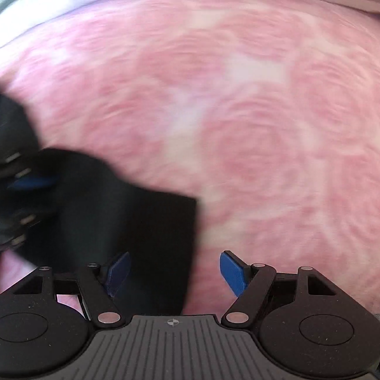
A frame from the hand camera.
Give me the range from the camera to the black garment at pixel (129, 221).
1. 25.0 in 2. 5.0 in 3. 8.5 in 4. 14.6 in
3
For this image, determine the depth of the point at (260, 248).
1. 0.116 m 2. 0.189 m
2
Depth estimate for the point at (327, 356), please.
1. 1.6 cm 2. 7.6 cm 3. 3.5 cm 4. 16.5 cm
3
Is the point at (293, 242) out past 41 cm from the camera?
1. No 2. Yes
1
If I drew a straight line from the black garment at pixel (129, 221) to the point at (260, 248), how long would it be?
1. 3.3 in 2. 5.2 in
2
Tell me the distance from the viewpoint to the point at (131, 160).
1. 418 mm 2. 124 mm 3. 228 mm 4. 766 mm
3
